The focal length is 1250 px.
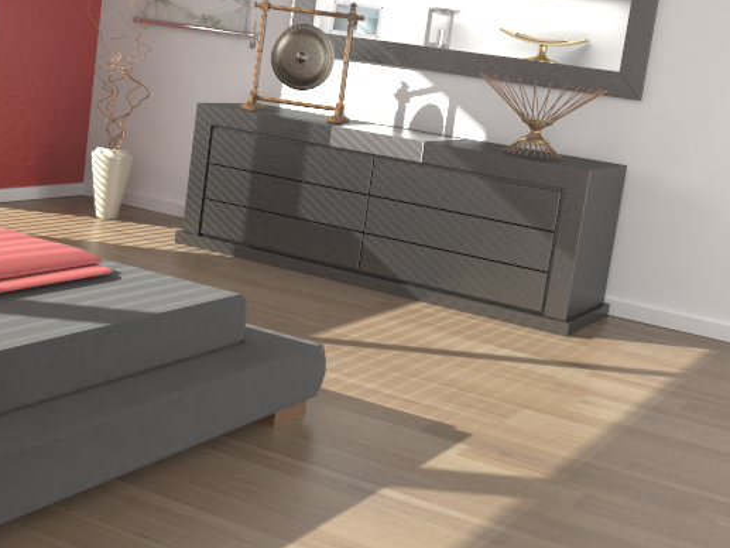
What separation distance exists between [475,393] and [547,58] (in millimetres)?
2022

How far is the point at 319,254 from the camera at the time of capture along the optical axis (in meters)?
5.04

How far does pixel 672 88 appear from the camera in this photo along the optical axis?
4906 mm

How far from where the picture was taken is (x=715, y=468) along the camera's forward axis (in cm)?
332

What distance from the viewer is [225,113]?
516cm

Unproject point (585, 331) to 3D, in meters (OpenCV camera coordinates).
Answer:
(0.82, 0.21, 4.74)

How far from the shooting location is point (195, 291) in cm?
307

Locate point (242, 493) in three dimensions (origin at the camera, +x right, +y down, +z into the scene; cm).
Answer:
(-26, 46, 266)

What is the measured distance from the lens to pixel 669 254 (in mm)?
4985

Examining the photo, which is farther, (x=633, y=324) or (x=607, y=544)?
(x=633, y=324)

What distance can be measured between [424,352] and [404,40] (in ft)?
6.70

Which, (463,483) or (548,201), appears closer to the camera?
(463,483)

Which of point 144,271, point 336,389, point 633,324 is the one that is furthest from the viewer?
point 633,324

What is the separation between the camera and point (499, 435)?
3.32m

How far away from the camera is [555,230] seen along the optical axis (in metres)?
4.61

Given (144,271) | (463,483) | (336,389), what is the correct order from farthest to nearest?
(336,389) → (144,271) → (463,483)

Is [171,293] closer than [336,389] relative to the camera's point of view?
Yes

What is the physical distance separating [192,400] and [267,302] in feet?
5.77

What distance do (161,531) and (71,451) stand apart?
24 cm

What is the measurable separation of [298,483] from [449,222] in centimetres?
216

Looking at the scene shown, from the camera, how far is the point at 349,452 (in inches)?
119

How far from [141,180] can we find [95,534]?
3.89 meters

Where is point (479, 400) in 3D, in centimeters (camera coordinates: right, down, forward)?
(32, 36, 362)
